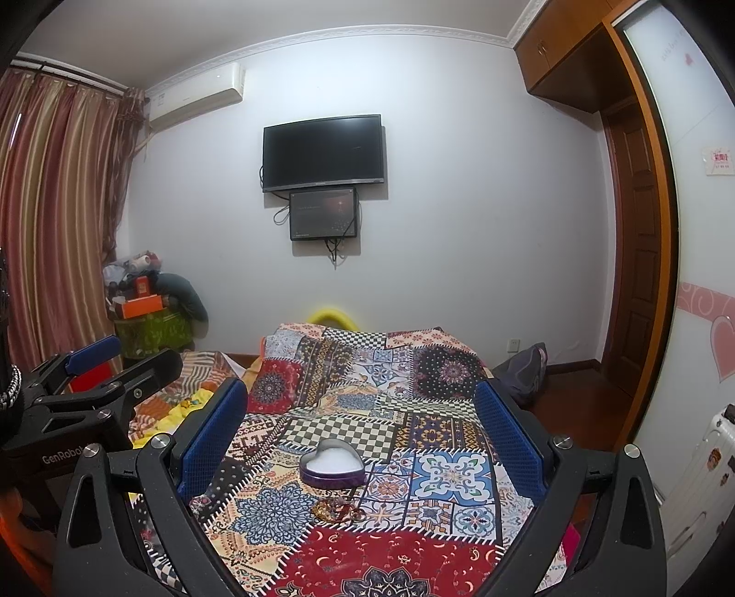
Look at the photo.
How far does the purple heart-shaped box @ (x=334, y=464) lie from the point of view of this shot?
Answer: 16 inches.
